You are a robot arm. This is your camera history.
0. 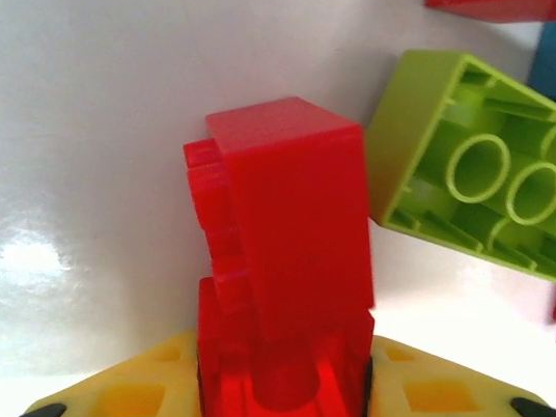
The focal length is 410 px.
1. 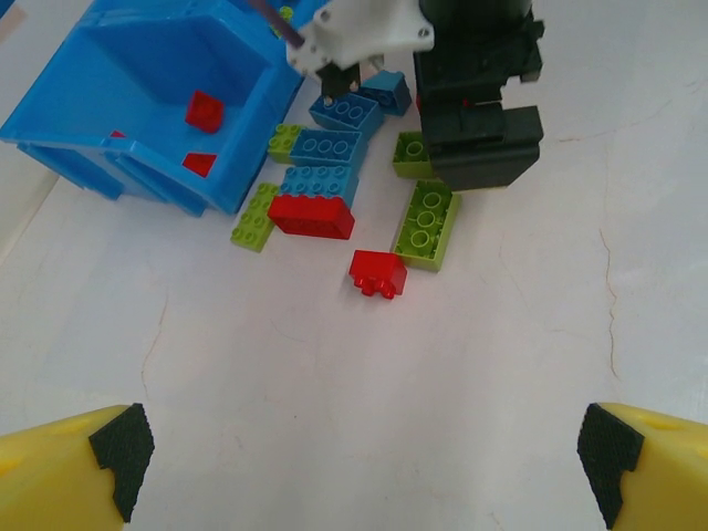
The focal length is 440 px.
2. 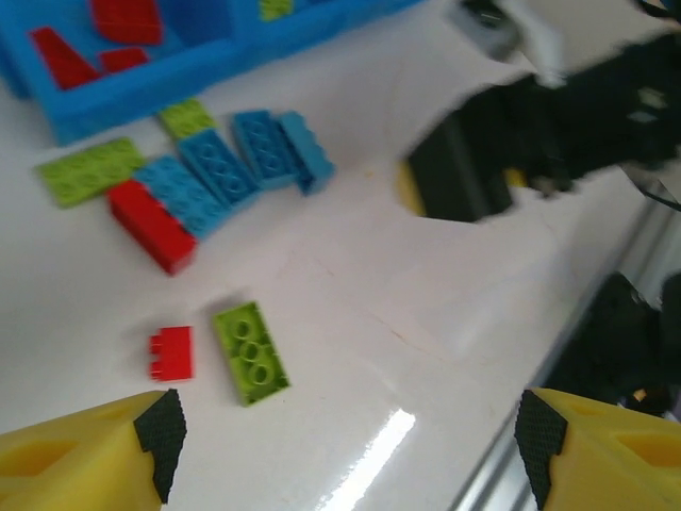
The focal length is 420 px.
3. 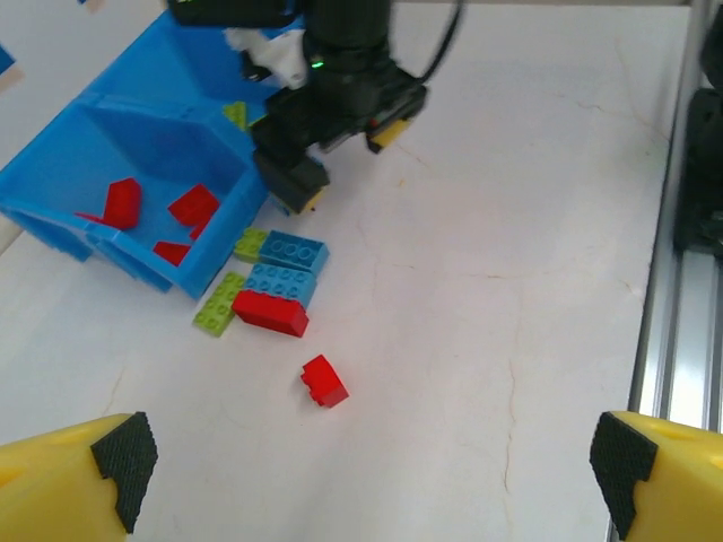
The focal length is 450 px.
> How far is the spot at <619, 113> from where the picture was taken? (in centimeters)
I'd say 46.6 cm.
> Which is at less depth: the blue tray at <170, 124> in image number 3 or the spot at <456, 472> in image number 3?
The spot at <456, 472> in image number 3 is closer.
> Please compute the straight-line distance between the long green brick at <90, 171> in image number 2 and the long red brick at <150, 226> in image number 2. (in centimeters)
The distance is about 6.6 cm.
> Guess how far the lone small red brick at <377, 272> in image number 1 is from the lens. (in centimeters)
29.6 cm, roughly.
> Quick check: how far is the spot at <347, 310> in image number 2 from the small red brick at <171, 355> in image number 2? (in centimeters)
It comes to 13.9 cm.
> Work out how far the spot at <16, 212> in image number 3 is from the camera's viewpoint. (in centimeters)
Close to 43.6 cm.
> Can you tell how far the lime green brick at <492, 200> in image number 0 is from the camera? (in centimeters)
Roughly 8.1 cm.
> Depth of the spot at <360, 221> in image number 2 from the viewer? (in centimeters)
The camera is 37.0 cm from the spot at <360, 221> in image number 2.
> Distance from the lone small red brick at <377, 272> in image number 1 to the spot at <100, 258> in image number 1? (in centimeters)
It comes to 33.0 cm.
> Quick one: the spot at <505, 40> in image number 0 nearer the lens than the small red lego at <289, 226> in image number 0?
no
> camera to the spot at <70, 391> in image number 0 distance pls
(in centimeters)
It's 6.7 cm away.
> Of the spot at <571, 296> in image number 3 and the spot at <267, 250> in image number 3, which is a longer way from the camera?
It would be the spot at <267, 250> in image number 3.
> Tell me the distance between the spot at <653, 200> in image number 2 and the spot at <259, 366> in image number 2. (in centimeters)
Close to 58.4 cm.
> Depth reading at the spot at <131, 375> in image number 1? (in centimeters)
Somewhere near 37.7 cm.
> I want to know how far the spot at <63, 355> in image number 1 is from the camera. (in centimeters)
Depth: 41.9 cm.
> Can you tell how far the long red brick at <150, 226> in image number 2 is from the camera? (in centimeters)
Approximately 26.9 cm.
